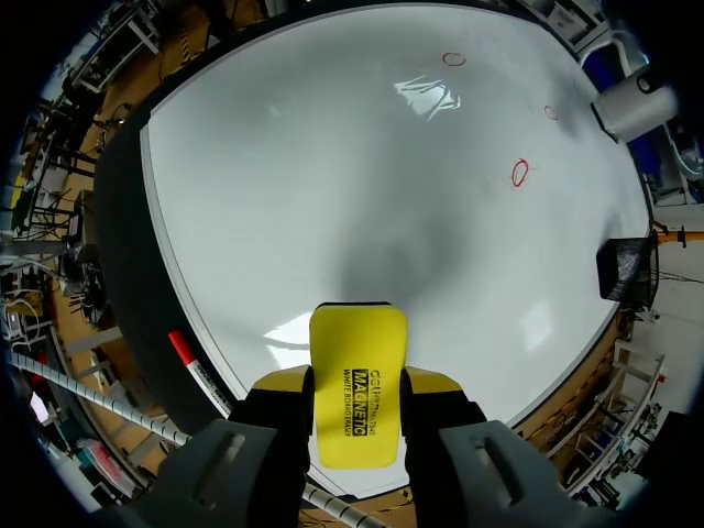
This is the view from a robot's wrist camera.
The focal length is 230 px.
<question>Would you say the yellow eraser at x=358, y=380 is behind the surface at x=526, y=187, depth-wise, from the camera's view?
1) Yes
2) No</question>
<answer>2) No</answer>
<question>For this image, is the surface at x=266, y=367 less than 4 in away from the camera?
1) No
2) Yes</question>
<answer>1) No</answer>
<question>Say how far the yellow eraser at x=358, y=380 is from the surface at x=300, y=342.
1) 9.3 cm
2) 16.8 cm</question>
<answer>1) 9.3 cm</answer>
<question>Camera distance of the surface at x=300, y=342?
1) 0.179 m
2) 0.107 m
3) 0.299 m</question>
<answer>1) 0.179 m</answer>
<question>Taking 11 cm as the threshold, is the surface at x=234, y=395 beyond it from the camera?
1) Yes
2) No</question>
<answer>1) Yes</answer>
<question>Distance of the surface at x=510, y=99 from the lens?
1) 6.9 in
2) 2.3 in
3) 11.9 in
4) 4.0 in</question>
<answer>1) 6.9 in</answer>
